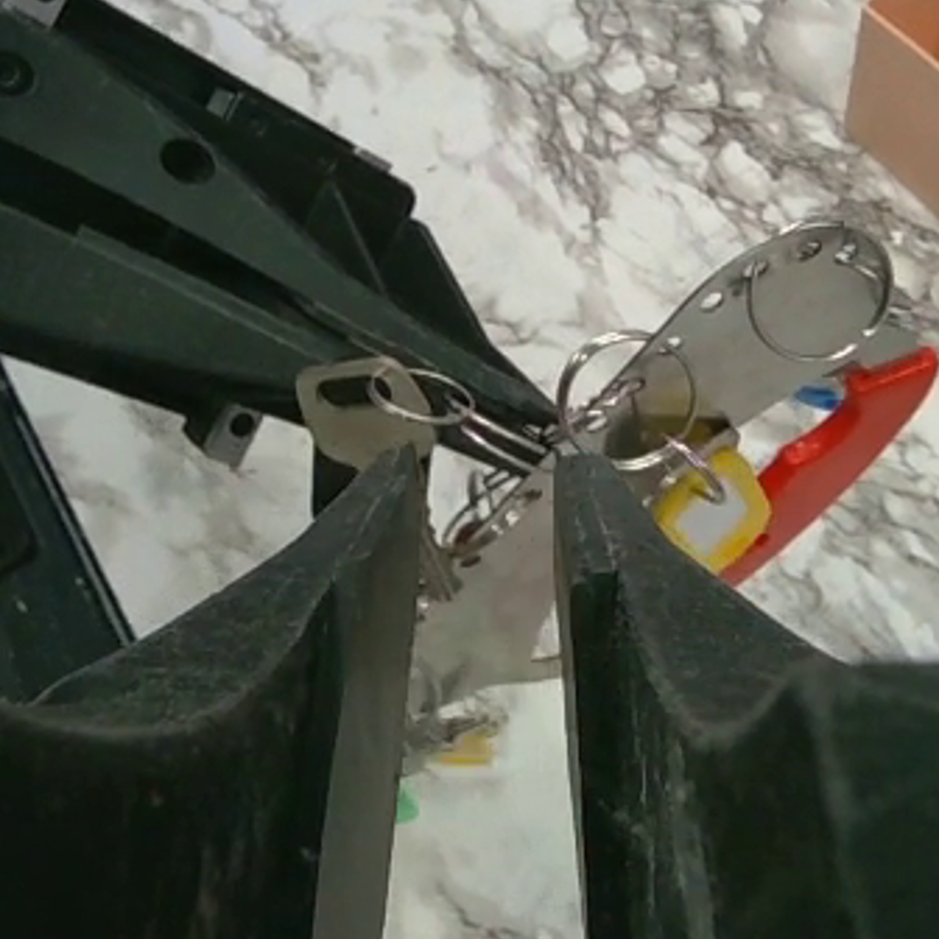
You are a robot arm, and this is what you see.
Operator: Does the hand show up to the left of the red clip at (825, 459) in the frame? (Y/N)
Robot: Y.
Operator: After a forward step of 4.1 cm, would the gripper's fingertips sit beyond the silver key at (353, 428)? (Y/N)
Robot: Y.
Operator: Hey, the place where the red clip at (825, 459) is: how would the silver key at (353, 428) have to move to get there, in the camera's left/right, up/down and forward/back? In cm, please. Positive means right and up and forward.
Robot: [9, -1, 3]
